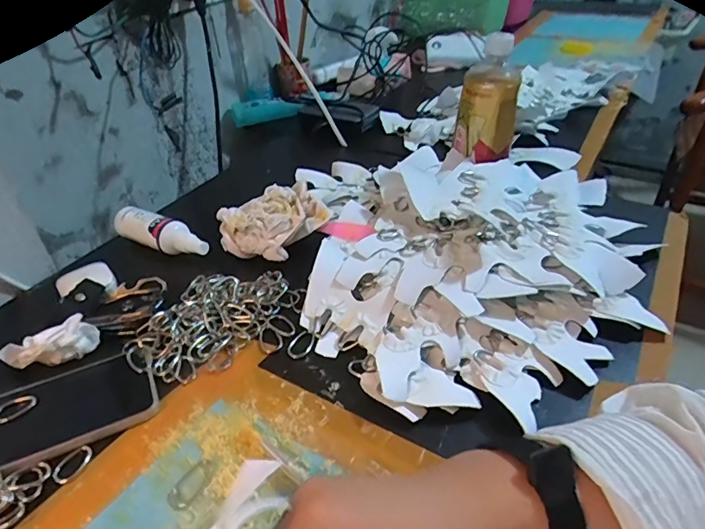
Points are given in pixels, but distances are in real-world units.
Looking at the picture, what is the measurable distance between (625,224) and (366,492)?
43.5 centimetres

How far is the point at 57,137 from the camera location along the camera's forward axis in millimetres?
630

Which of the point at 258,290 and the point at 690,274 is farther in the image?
the point at 690,274

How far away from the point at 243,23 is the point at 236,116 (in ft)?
0.488

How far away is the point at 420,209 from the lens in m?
0.493

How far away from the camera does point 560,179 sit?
549 mm

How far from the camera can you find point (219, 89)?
811mm

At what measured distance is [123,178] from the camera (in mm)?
726

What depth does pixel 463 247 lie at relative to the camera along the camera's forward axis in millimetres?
456

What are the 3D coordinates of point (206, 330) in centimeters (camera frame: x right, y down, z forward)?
(-13.7, 6.2, 45.1)

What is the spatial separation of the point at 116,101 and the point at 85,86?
47 mm

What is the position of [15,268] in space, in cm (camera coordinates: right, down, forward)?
(-36.0, 0.4, 51.5)

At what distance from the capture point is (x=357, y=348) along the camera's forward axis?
0.430 metres

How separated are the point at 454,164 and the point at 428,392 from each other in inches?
12.02

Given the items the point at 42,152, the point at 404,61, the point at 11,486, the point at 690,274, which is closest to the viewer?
the point at 11,486

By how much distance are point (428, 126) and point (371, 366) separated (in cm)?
44.3

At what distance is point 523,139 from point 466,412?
0.464m

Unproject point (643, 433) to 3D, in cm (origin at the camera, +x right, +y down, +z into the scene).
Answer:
(16.8, 9.7, 27.8)

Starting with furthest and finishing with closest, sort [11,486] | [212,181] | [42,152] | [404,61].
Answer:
[404,61] → [212,181] → [42,152] → [11,486]

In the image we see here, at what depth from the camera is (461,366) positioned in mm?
402

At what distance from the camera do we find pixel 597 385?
0.383 metres

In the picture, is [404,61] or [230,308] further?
[404,61]

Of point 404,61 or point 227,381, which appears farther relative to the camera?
point 404,61
